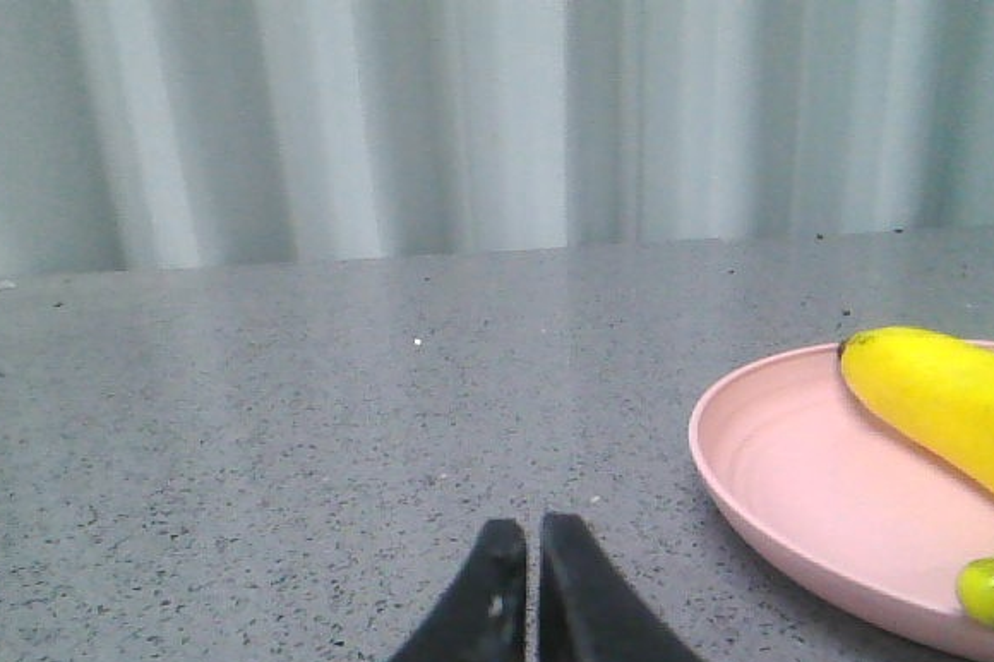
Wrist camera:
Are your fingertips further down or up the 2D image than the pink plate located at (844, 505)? Down.
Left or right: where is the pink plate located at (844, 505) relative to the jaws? right
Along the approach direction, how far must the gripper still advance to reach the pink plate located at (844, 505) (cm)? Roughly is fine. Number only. 17
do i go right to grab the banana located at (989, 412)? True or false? True.
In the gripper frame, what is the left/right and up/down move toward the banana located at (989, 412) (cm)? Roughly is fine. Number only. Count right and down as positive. [16, 4]
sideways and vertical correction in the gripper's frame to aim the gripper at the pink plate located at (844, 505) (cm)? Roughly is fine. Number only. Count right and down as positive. [11, 8]
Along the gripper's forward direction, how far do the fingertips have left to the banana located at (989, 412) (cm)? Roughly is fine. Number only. 16
